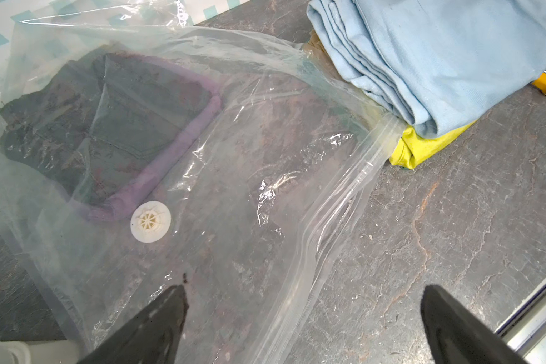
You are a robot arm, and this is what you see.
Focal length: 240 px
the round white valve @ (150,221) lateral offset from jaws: Left 21.4 centimeters
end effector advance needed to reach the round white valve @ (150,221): 21.5 centimeters
